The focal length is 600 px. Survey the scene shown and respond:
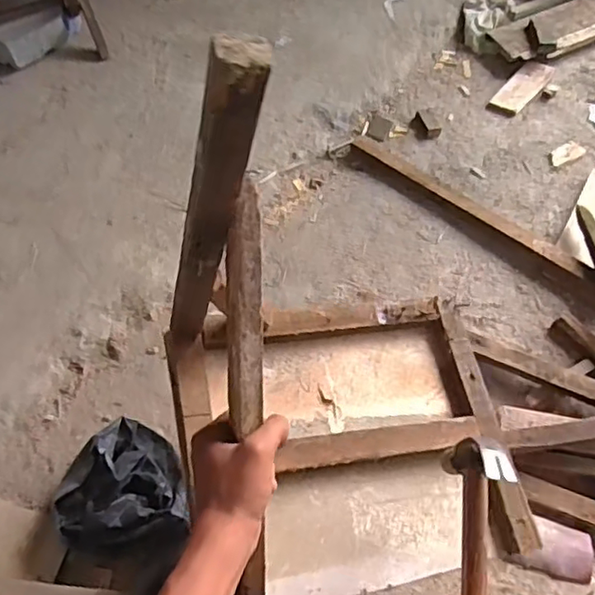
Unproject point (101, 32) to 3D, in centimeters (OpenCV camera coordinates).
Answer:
(-43.9, -59.2, 133.4)

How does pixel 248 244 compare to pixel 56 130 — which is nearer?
pixel 248 244

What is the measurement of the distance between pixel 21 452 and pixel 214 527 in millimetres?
537

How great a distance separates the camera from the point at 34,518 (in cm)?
77.3

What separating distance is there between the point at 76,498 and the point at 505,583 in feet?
1.765

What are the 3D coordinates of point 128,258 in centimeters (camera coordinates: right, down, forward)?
(-28.3, -6.5, 100.5)

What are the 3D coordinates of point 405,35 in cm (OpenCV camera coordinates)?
(23.8, -57.8, 131.0)

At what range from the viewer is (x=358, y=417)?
63.8cm

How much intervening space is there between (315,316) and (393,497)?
7.98 inches

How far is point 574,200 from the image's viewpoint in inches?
41.65

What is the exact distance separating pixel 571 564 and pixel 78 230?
2.913ft

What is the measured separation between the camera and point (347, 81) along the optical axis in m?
1.222

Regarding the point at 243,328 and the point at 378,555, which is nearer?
the point at 243,328

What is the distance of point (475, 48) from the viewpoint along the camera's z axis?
1.309m

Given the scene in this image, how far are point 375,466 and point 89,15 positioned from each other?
118.2cm

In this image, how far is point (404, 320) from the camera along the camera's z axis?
691 millimetres

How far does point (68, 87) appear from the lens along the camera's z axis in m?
1.277

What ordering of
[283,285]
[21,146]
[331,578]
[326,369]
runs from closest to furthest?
[331,578] < [326,369] < [283,285] < [21,146]

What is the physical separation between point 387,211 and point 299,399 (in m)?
0.539

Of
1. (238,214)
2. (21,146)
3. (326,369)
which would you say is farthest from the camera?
(21,146)

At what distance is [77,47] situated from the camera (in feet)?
4.354

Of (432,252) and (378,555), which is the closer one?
(378,555)

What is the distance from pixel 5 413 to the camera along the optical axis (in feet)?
2.813
